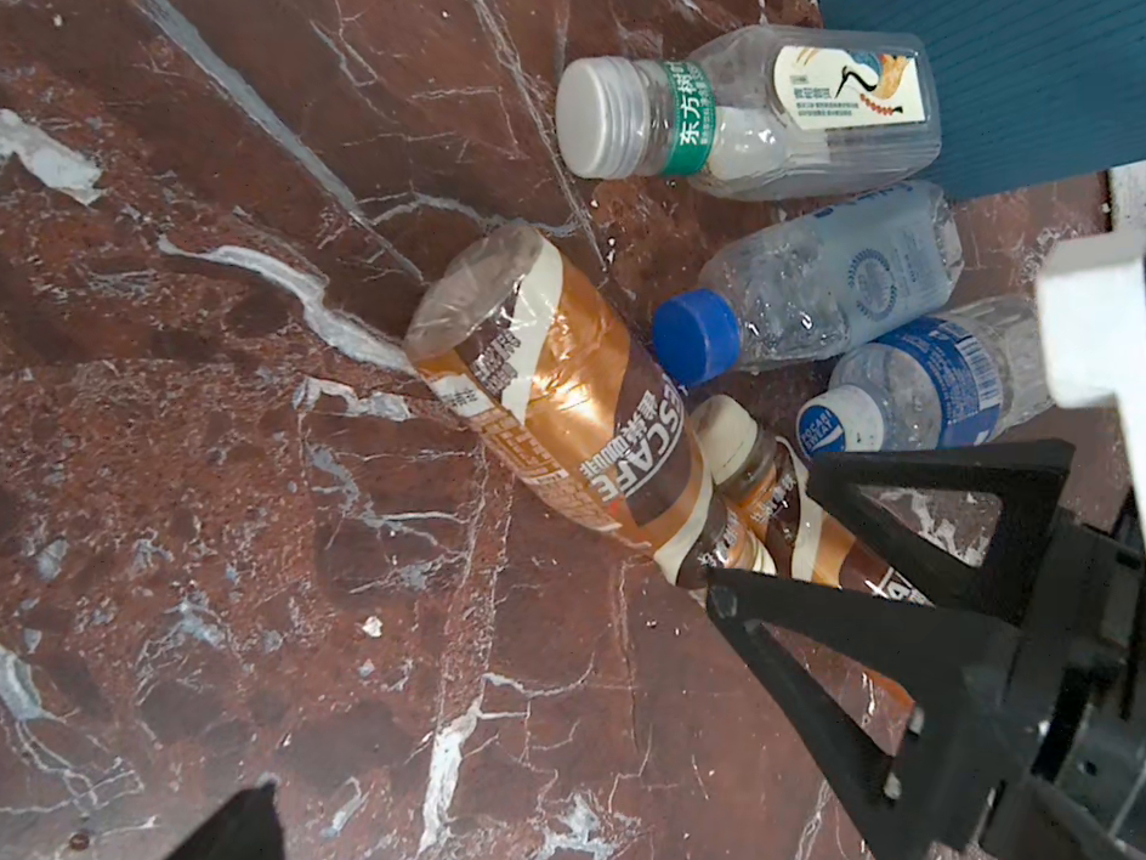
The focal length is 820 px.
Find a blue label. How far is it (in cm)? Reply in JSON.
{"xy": [943, 346], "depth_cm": 35.7}
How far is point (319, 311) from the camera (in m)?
0.258
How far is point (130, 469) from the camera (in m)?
0.224
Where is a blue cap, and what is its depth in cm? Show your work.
Location: (701, 340)
Endpoints: (679, 296), (715, 377)
Apparent size = sqrt((715 - 679)^2 + (377 - 296)^2) = 89 px
Real size ≈ 3.1 cm
Distance = focal length * real size / apparent size = 820 * 3.1 / 89 = 28.6 cm
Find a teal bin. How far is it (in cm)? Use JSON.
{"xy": [1122, 37], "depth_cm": 32.4}
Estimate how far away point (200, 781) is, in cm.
22.6
